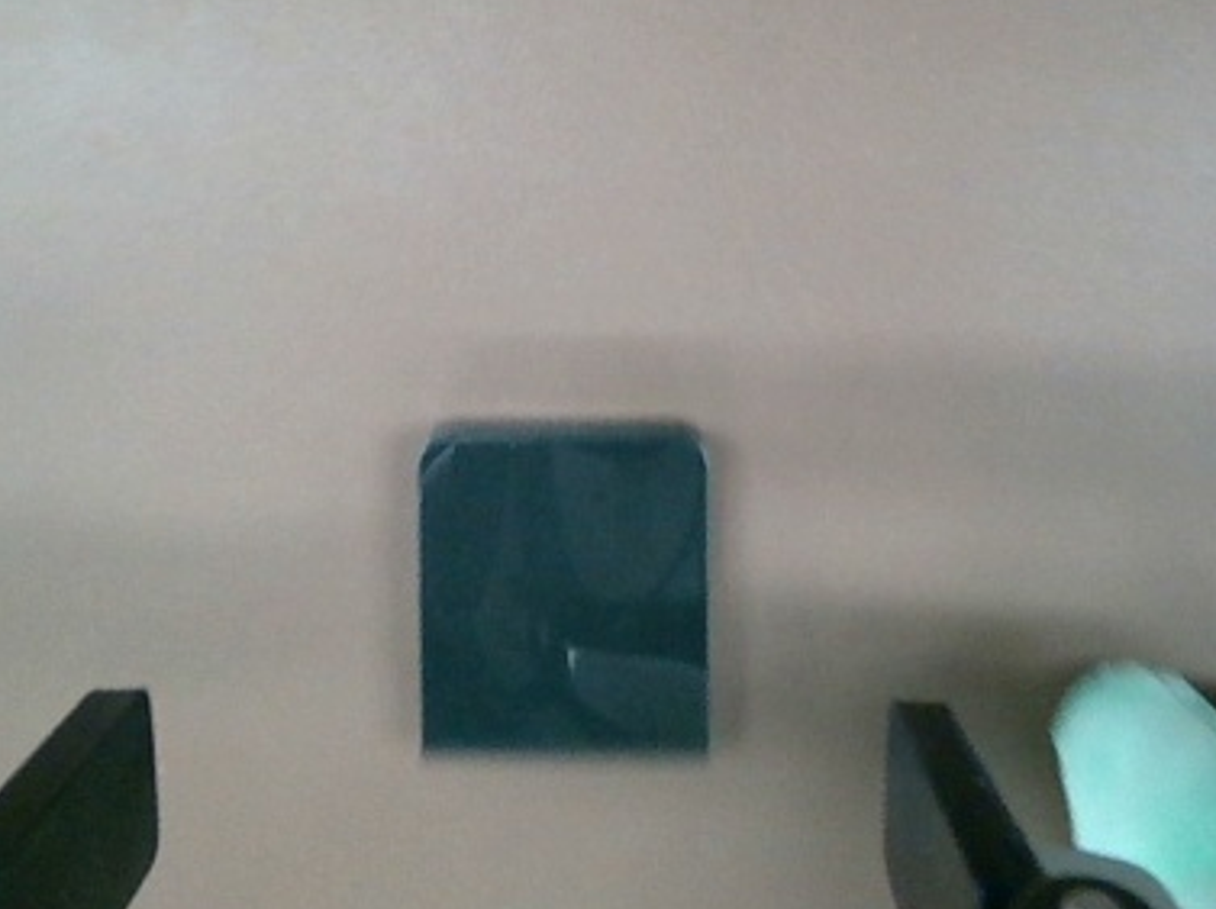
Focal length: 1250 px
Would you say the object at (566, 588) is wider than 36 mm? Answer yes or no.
Yes
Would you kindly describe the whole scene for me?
A dark, glossy, roughly rectangular object sits near the middle of a plain beige surface. Dark gripper fingers reach in from the lower left and lower right, and a pale mint-green rounded shape is partly visible at the lower right edge. The picture is somewhat blurry, with soft shadows across the surface.
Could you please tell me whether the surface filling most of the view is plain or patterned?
It looks plain, with no printed pattern, only soft shadows and slight variations in tone.
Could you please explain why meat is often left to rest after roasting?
Resting helps the meat hold on to more of its juices when it is sliced.
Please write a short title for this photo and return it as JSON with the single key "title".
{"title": "Dark Glossy Object Between Gripper Fingers"}
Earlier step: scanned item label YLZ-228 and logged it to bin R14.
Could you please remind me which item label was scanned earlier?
YLZ-228
